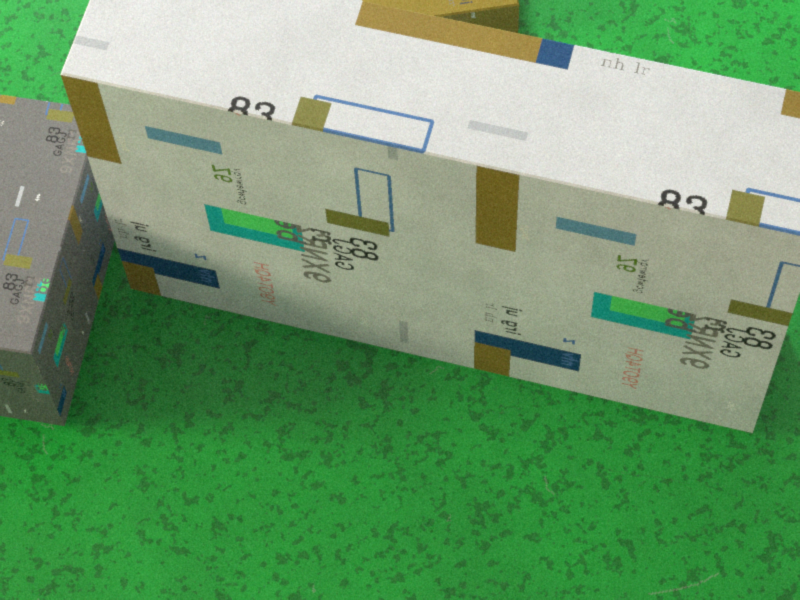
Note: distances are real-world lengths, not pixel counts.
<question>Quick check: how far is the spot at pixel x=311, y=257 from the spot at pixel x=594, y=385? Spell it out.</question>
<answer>one hundred forty-two millimetres</answer>
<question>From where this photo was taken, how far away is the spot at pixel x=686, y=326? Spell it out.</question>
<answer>eight hundred thirty-five millimetres</answer>
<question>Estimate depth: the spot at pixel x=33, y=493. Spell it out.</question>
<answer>nine hundred nine millimetres</answer>
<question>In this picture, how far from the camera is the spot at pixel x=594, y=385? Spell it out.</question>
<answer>nine hundred eleven millimetres</answer>
